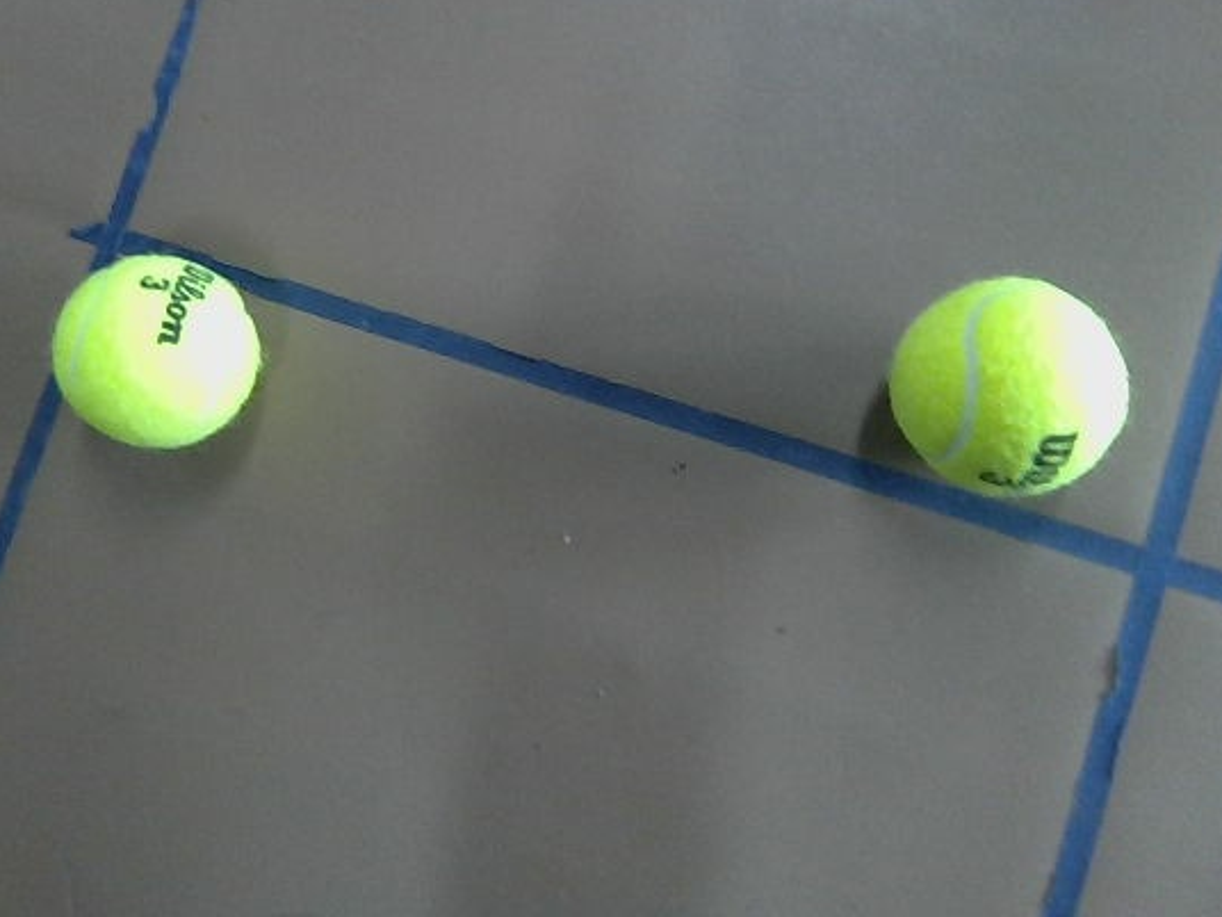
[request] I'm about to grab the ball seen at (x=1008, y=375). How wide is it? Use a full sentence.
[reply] The ball seen at (x=1008, y=375) is approximately 6.6 centimeters in width.
